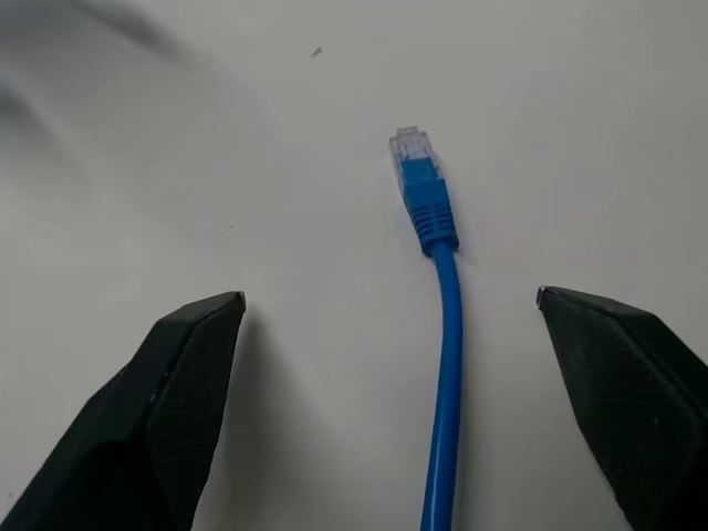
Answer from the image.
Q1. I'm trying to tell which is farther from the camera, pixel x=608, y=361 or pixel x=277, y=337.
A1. pixel x=277, y=337

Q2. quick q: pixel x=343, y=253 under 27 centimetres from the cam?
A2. yes

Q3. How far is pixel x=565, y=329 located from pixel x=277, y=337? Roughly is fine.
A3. 7 centimetres

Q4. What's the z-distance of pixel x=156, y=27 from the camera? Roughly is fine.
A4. 19 centimetres

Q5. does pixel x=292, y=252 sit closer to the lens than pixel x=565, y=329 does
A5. no

